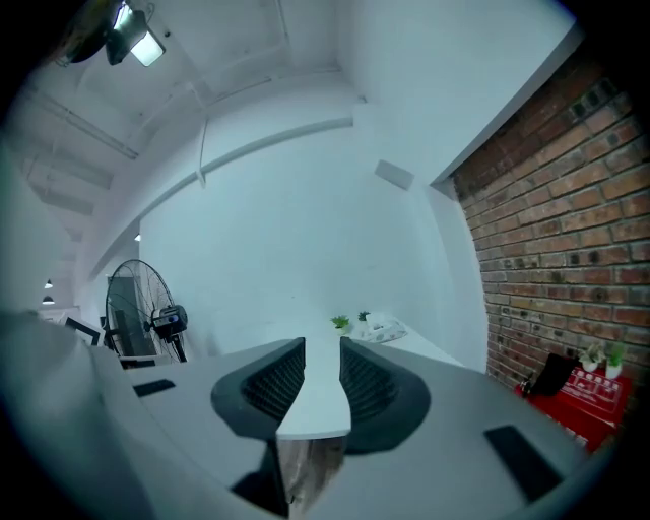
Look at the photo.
point (235, 188) observed depth (centimetres):
91.3
range to point (350, 212) (centimetres):
85.7
point (315, 338) depth from viewpoint (centimetres):
78.7
point (347, 136) observed depth (centimetres):
90.1
point (383, 195) distance from viewpoint (centimetres):
85.4
lens-to-point (372, 136) distance (centimetres):
75.6
point (204, 278) z-depth (centimetres):
87.5
